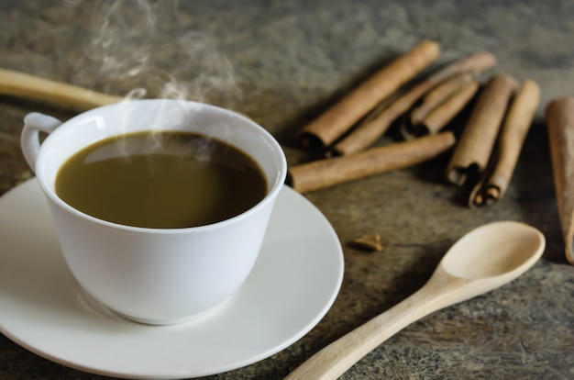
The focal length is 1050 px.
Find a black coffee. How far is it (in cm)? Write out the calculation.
Location: (160, 181)
Opposite edges: (56, 179), (265, 181)
Span in the image = √((265 − 56)² + (181 − 179)²) = 209 px
Real span ≈ 7.2 cm
Depth = focal length × real span / span in the image = 1050 × 7.2 / 209 = 36.2 cm
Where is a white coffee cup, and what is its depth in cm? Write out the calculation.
Location: (146, 251)
Opposite edges: (28, 114), (239, 285)
Span in the image = √((239 − 28)² + (285 − 114)²) = 272 px
Real span ≈ 8.7 cm
Depth = focal length × real span / span in the image = 1050 × 8.7 / 272 = 33.6 cm
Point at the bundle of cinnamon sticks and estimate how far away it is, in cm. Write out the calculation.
Location: (422, 125)
Opposite edges: (303, 143), (535, 108)
Span in the image = √((535 − 303)² + (143 − 108)²) = 235 px
Real span ≈ 11.4 cm
Depth = focal length × real span / span in the image = 1050 × 11.4 / 235 = 50.9 cm
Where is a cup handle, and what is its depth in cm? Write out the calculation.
Location: (33, 135)
Opposite edges: (26, 161), (42, 114)
Span in the image = √((42 − 26)² + (161 − 114)²) = 50 px
Real span ≈ 1.7 cm
Depth = focal length × real span / span in the image = 1050 × 1.7 / 50 = 35.7 cm
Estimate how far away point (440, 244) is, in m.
0.43
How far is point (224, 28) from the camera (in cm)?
60.3
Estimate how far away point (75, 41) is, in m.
0.56
